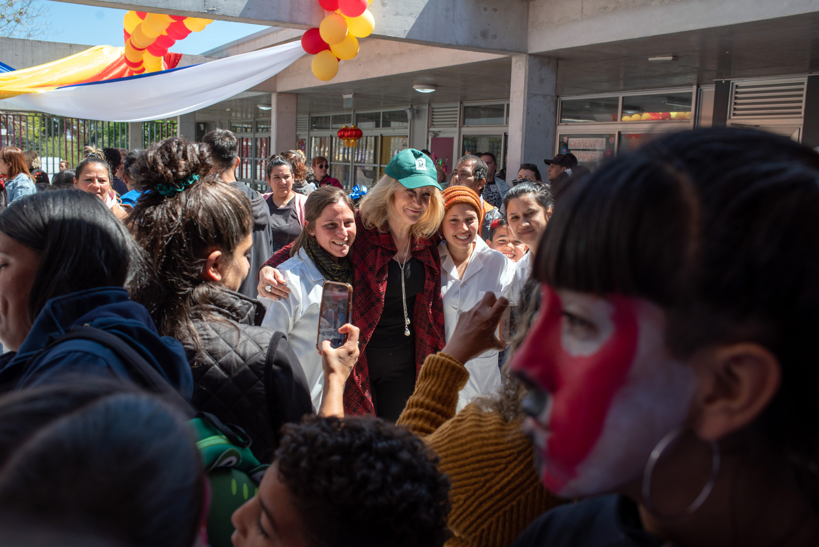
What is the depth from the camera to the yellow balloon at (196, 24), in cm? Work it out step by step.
Opposite edges: (183, 20), (209, 23)
Physical span across the line of sight ≈ 28.5 cm
Span in pixels = √((209 − 183)² + (23 − 20)²) = 26 px
Focal length ≈ 610 px
Distance = focal length × physical span / span in pixels = 610 × 28.5 / 26 = 668.7 cm
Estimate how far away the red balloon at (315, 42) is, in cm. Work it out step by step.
Opposite edges: (306, 30), (319, 52)
Physical span across the line of sight ≈ 25.9 cm
Span in pixels = √((319 − 306)² + (52 − 30)²) = 26 px
Distance = focal length × physical span / span in pixels = 610 × 25.9 / 26 = 607.7 cm
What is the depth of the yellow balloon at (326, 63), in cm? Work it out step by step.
Opposite edges: (325, 49), (325, 81)
Physical span across the line of sight ≈ 32.3 cm
Span in pixels = 81 − 49 = 32 px
Distance = focal length × physical span / span in pixels = 610 × 32.3 / 32 = 615.7 cm
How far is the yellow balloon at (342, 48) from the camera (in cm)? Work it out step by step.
Opposite edges: (334, 55), (357, 38)
Physical span across the line of sight ≈ 28.6 cm
Span in pixels = √((357 − 334)² + (55 − 38)²) = 29 px
Distance = focal length × physical span / span in pixels = 610 × 28.6 / 29 = 601.6 cm
